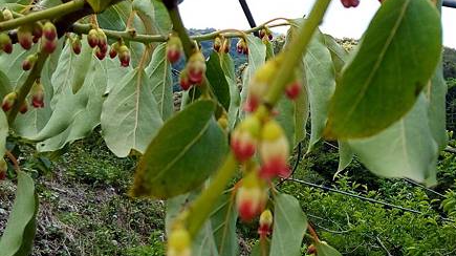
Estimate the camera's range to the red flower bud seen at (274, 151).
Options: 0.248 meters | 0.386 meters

0.248 meters

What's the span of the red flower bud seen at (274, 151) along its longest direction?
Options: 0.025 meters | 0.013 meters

0.013 meters

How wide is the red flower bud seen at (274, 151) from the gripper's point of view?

0.007 meters

